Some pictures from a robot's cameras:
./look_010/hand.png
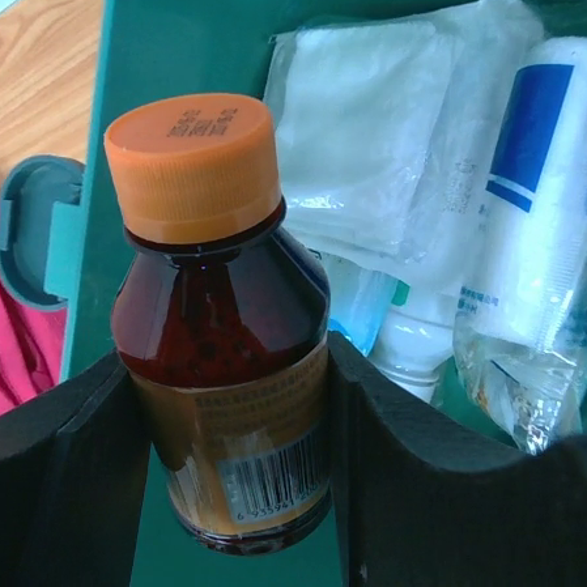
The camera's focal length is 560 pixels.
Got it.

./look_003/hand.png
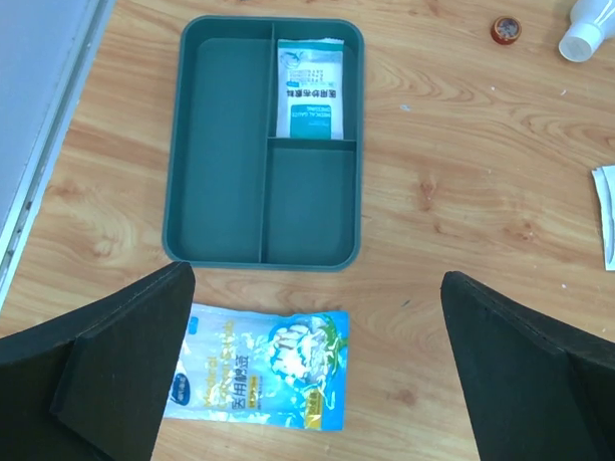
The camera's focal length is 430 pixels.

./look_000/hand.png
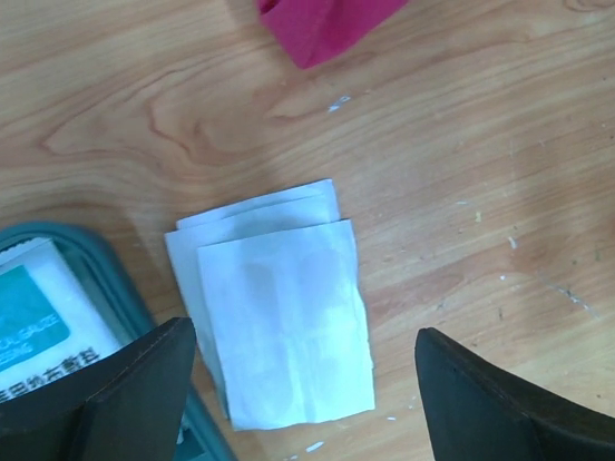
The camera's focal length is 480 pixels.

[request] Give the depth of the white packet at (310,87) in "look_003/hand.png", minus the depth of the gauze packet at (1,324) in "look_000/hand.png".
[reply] 8.3in.
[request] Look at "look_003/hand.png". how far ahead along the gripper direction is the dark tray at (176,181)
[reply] 6.8in.
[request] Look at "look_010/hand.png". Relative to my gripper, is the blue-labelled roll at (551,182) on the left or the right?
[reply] Right.
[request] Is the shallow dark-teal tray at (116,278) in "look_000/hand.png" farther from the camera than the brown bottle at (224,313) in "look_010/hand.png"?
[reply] Yes.
